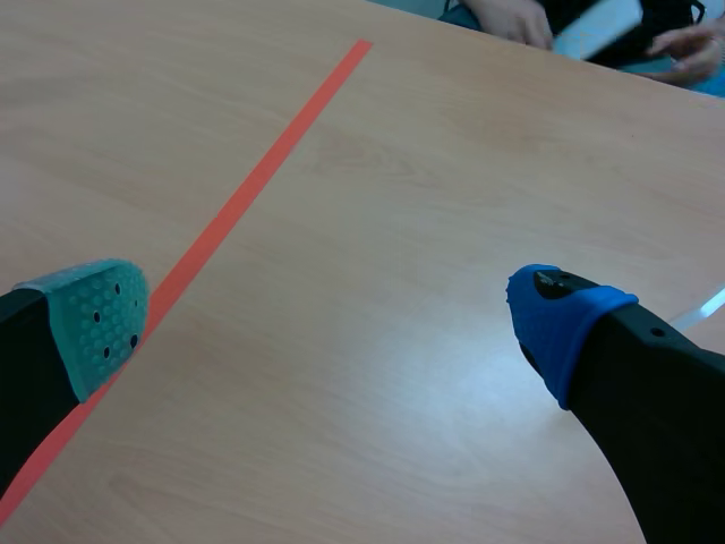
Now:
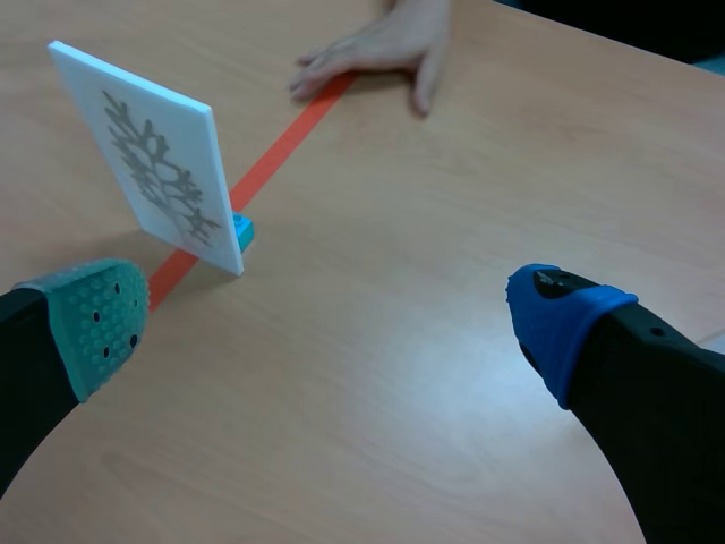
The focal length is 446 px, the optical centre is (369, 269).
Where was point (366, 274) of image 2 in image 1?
[351, 286]
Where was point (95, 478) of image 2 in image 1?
[103, 499]
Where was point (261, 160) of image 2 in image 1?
[243, 183]
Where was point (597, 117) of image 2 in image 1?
[553, 129]
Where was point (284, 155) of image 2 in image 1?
[265, 178]
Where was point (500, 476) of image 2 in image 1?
[490, 464]
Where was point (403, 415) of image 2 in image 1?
[396, 414]
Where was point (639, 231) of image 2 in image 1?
[598, 231]
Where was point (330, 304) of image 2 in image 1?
[319, 315]
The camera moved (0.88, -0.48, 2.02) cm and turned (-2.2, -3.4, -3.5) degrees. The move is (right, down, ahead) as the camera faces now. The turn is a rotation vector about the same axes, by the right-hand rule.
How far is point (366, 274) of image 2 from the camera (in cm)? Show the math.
Match in image 1: (351, 286)
Lens distortion: small
Corrected for the turn = (351, 286) rotated by (2.2, 3.4, 3.5) degrees = (377, 269)
Parallax in x = 377 − 366 = 11 px
Pixels from centre = 377 − 369 = 8 px
Depth = (focal length × move right − pixels from centre × move ahead) ÷ parallax = (446 × 0.88 − 8 × 2.02) ÷ 11 = (392.48 − 16.16) ÷ 11 = 376.32 ÷ 11 = 34.2 cm
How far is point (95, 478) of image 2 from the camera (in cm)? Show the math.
Match in image 1: (103, 499)
Lens distortion: small
Corrected for the turn = (103, 499) rotated by (2.2, 3.4, 3.5) degrees = (130, 456)
Parallax in x = 130 − 95 = 35 px
Pixels from centre = 130 − 369 = -239 px
Depth = (focal length × move right − pixels from centre × move ahead) ÷ parallax = (446 × 0.88 − (-239) × 2.02) ÷ 35 = (392.48 − (-482.78)) ÷ 35 = 875.26 ÷ 35 = 25.0 cm
